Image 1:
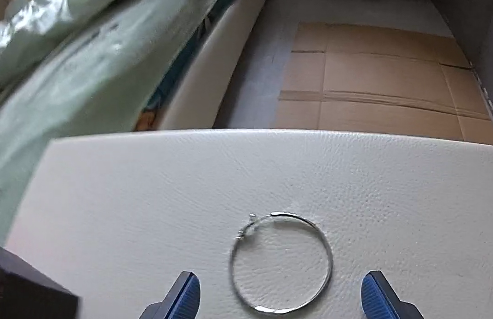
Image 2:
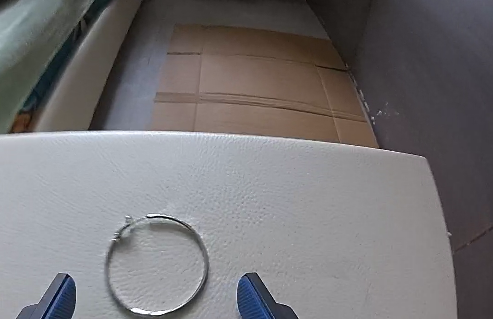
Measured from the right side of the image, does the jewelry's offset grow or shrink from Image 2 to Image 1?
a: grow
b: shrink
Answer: b: shrink
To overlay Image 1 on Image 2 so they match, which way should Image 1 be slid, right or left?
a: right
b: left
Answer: b: left
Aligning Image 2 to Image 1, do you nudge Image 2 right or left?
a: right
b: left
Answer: a: right
